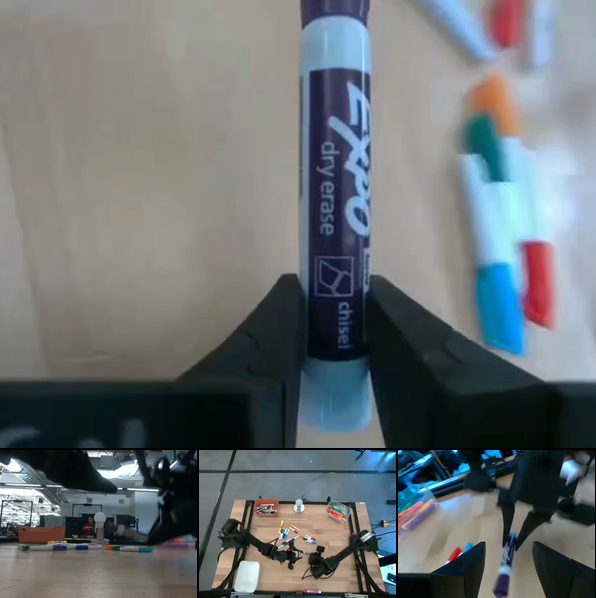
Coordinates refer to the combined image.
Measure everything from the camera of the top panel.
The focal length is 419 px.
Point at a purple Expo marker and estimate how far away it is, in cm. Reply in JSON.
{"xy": [334, 194], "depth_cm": 9.4}
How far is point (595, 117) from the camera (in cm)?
27.9
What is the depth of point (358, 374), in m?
0.096
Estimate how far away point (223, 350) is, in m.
0.067
